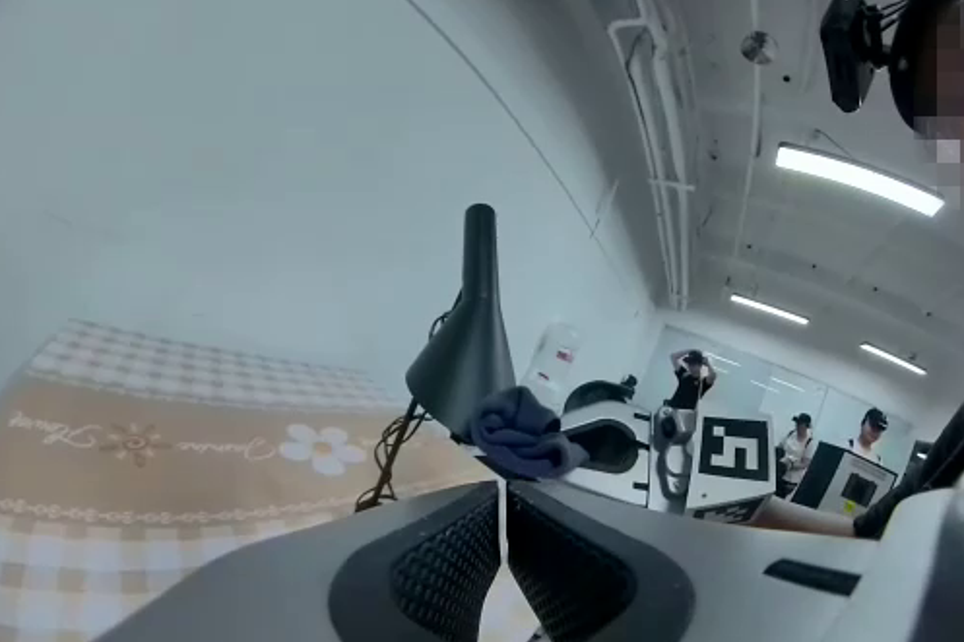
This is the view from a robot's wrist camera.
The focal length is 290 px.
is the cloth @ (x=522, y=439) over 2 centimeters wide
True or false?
True.
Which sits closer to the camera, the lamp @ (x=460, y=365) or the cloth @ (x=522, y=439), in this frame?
The cloth.
